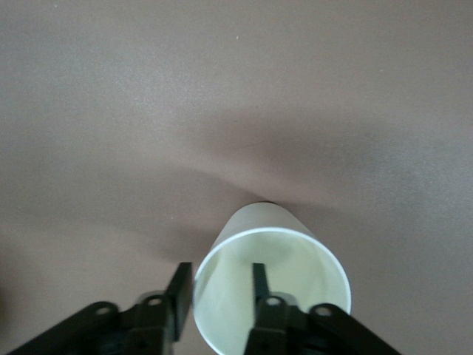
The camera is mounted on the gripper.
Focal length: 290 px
**What is the distance that the fingertips are from the cup?**
14 millimetres.

